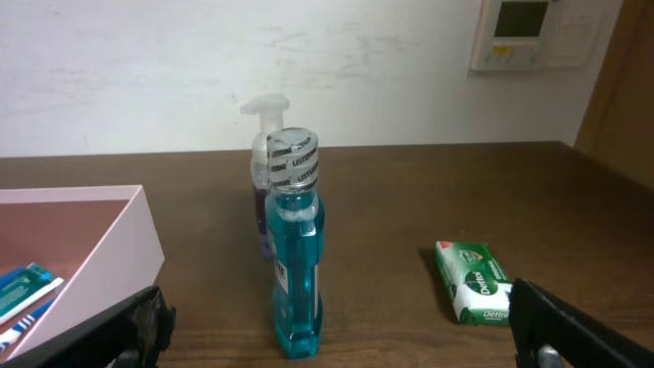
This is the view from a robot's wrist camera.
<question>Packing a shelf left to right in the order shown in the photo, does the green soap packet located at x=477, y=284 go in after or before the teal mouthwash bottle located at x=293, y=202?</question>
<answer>after</answer>
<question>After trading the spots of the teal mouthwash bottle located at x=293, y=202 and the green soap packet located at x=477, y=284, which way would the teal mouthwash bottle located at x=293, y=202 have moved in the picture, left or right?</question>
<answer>right</answer>
